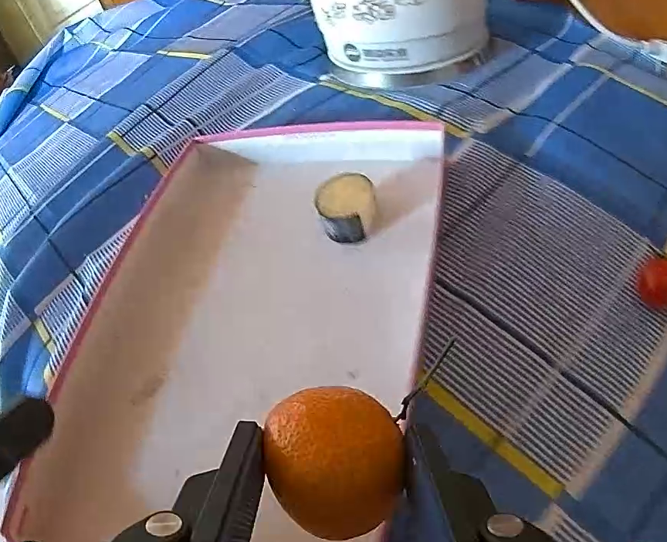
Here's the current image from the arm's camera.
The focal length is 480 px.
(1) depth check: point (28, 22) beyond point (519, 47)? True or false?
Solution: True
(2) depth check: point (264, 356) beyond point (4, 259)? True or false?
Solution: False
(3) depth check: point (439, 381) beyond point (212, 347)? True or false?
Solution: False
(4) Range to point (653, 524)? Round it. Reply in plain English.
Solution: Point (653, 524) sits about 0.15 m away.
